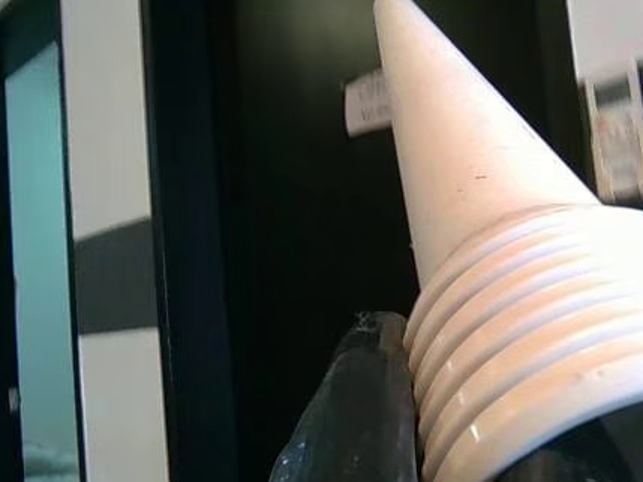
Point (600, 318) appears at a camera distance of 0.058 metres.
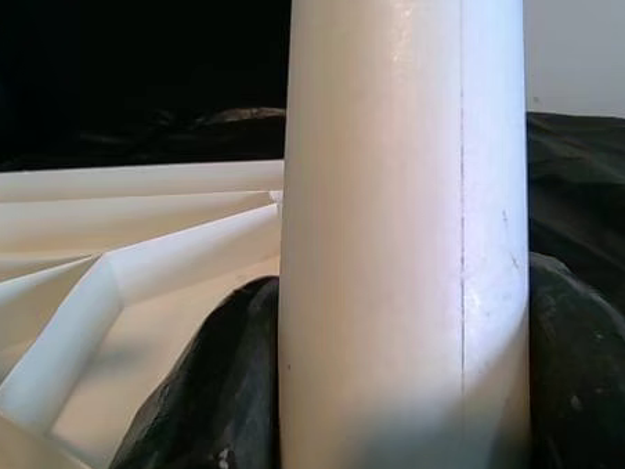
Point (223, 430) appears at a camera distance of 0.059 metres.
